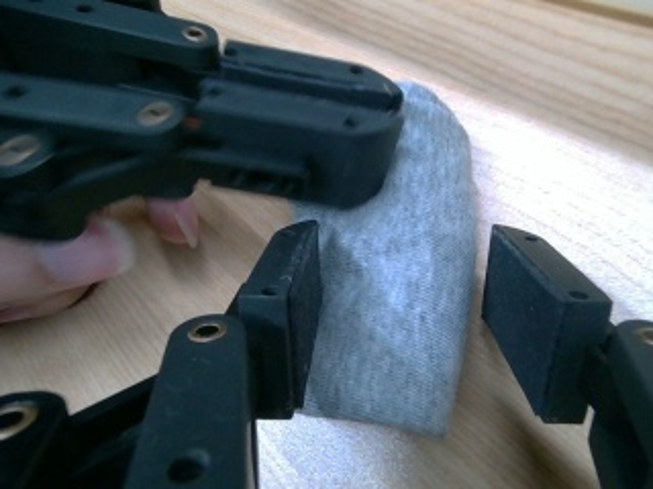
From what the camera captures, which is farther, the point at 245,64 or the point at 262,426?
the point at 262,426

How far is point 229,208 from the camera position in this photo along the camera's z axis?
0.515 feet

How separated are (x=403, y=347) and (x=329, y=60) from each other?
0.066m

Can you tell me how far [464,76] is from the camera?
0.464 feet

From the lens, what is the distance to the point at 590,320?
62 mm

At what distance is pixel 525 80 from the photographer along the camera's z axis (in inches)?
5.18

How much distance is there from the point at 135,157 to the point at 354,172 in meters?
0.041

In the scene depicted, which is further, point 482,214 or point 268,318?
point 482,214

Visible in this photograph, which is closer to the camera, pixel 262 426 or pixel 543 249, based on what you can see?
pixel 543 249

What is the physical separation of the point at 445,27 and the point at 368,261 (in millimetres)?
109

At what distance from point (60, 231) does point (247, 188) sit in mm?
35

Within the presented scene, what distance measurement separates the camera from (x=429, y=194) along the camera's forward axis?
3.49 inches

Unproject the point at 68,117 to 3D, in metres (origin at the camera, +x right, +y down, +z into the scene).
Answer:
(-0.042, -0.021, 0.077)

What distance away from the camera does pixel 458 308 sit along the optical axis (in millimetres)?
85

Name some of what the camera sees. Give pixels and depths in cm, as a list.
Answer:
- grey cloth (405, 296): 8.4 cm

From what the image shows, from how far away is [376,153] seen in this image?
9.3 centimetres

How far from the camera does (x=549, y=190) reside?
0.375 feet

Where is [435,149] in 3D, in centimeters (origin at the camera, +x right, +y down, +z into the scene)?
(2.3, -2.0, 9.2)
